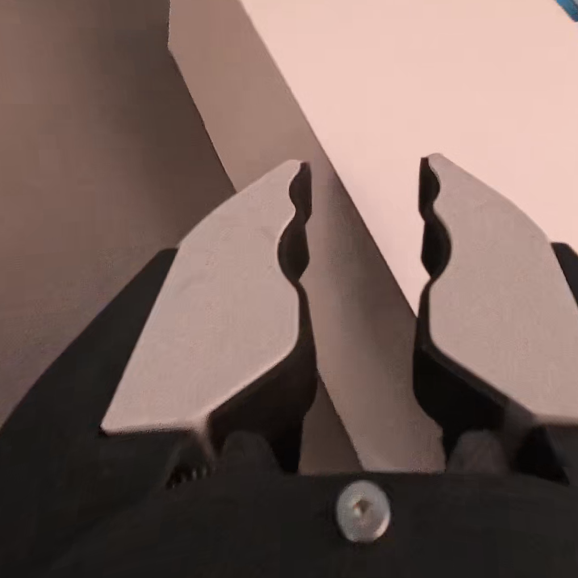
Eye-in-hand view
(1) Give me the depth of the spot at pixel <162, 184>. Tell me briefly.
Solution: Looks like 25.7 cm.
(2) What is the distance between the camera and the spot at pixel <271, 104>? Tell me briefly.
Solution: Roughly 18.6 cm.
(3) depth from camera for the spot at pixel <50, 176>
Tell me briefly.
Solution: Somewhere near 24.5 cm.
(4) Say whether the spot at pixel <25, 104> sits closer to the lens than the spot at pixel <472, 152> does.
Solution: nope
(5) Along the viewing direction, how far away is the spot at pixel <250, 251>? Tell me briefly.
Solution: It's about 9.6 cm away.
